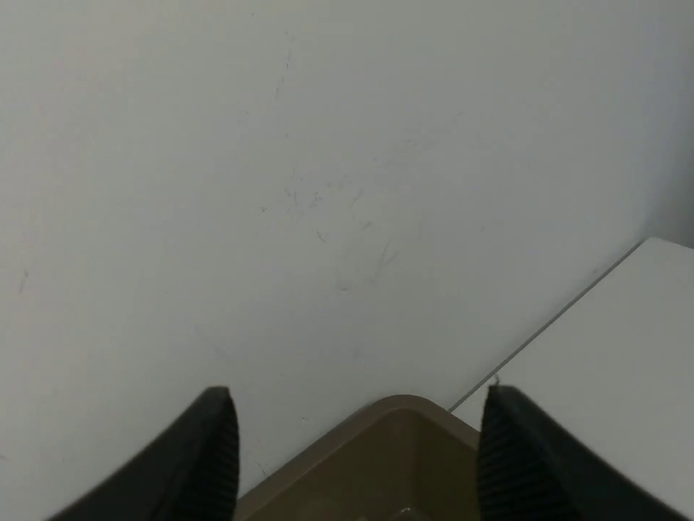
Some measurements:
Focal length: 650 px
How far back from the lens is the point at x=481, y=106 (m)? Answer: The camera is separated from the point at x=481, y=106 by 0.471 m.
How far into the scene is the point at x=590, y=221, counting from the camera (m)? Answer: The z-distance from the camera to the point at x=590, y=221 is 0.690 m.
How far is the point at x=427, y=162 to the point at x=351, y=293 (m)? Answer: The actual distance between the point at x=427, y=162 and the point at x=351, y=293 is close to 0.104 m.
